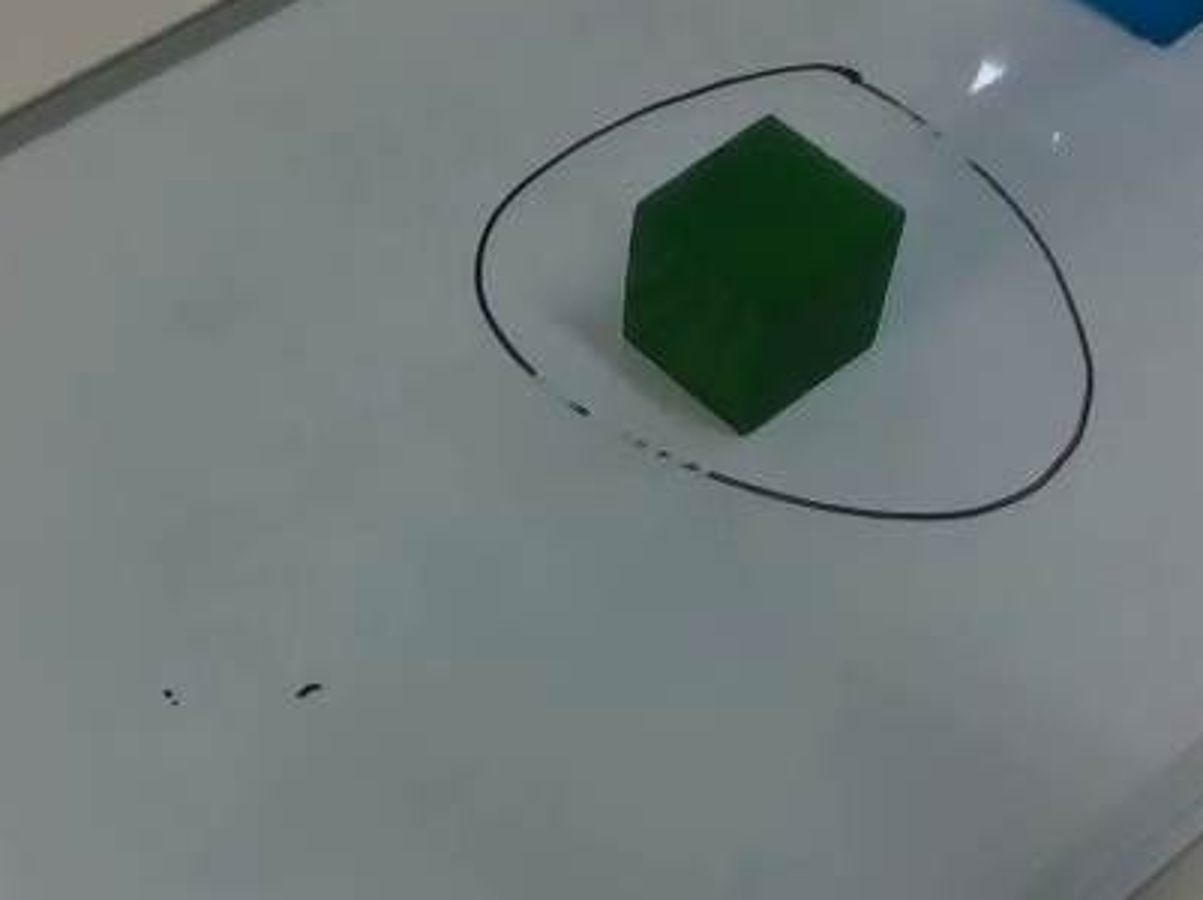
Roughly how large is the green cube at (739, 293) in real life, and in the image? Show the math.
Real size ≈ 6.8 cm
Opposite edges: (671, 377), (842, 169)
Size in pixels = √((842 - 671)² + (377 - 169)²) = 269 px
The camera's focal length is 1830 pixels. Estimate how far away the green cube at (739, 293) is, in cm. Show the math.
Depth = focal length × real size / size in pixels = 1830 × 6.8 / 269 = 46.3 cm
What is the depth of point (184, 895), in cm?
43.1
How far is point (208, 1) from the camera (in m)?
0.608
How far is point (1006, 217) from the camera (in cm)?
53.5
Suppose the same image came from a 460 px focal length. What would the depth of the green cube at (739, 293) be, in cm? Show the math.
Depth = focal length × real size / size in pixels = 460 × 6.8 / 269 = 11.6 cm
